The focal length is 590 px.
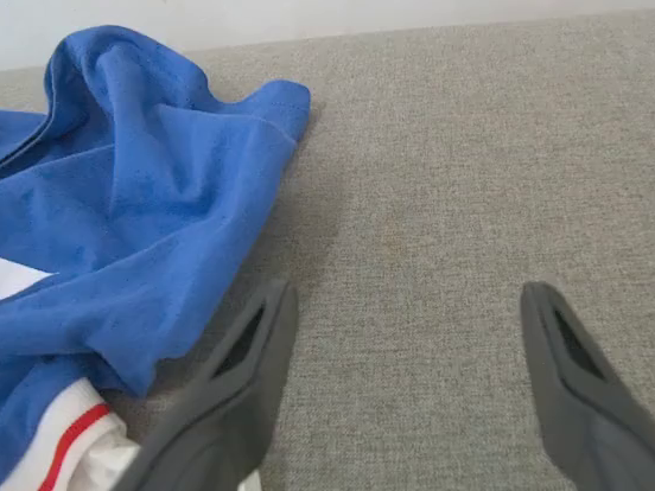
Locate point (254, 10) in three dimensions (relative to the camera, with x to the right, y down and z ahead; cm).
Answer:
(-6.4, -20.7, 52.1)

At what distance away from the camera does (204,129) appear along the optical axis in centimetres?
26.9

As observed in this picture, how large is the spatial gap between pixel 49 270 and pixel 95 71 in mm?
129

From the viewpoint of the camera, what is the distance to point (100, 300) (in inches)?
8.28

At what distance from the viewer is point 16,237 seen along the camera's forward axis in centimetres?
26.2

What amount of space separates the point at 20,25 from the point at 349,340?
1.689ft

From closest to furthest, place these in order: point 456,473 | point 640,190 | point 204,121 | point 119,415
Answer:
1. point 456,473
2. point 119,415
3. point 640,190
4. point 204,121

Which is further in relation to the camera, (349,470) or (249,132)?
(249,132)

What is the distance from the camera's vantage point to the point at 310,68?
1.210ft

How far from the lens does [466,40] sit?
364mm

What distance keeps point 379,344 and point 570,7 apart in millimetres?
398

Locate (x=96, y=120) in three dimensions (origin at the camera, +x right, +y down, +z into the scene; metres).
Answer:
(-0.121, -0.066, 0.326)

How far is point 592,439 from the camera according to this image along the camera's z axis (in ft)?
0.247

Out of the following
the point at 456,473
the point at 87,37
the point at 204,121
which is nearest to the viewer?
the point at 456,473

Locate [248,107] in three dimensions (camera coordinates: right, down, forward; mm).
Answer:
(-40, -71, 309)

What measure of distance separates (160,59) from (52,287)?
15.9cm

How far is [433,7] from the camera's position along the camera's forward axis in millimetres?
492

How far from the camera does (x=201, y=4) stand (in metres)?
0.524

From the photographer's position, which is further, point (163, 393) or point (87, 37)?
point (87, 37)

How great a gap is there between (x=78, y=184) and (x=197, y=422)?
22.1 centimetres

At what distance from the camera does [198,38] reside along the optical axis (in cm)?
55.0

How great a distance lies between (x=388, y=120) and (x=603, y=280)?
0.463 ft

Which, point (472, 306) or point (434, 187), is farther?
point (434, 187)
